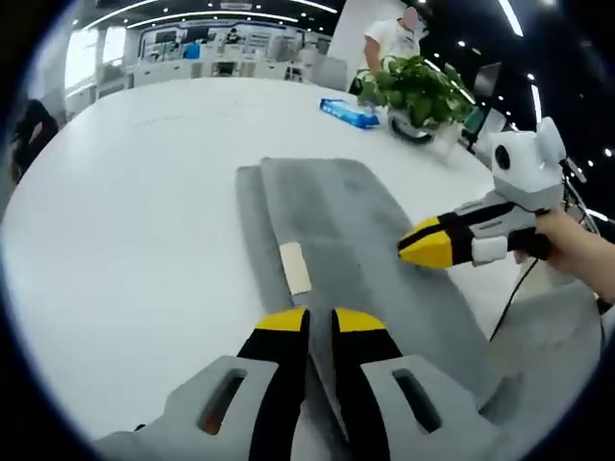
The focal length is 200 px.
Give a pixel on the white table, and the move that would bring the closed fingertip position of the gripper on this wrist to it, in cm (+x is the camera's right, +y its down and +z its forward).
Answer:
(144, 211), offset (-17.2, -6.2, 3.0)

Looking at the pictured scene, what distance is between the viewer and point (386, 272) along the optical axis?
6.54 inches

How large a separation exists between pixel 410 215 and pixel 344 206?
0.409 feet

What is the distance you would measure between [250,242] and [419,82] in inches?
24.25

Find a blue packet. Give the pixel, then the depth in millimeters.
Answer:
(348, 112), 503 millimeters

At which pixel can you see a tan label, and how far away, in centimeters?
[295, 267], 14.8 centimeters

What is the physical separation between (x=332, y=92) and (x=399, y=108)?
0.54 m

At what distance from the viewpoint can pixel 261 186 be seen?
21.1cm

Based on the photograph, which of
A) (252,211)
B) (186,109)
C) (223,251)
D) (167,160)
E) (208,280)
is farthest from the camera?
(186,109)

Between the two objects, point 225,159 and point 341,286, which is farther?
point 225,159

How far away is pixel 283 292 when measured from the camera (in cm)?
14.1

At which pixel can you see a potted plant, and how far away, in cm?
(418, 91), 44.1 cm

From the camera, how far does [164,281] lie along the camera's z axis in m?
0.12

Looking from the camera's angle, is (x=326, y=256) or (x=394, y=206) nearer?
(x=326, y=256)

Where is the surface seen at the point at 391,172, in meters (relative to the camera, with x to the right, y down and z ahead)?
(0.143, -0.096, 0.354)

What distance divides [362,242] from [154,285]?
182 millimetres

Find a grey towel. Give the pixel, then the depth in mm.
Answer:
(336,226), 188 mm

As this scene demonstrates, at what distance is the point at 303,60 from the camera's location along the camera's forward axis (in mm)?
2386

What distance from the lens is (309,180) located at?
22.5cm

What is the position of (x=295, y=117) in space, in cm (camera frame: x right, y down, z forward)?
(-4.6, -24.9, 43.2)

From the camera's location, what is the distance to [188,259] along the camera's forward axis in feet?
0.46

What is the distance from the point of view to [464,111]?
45.3cm
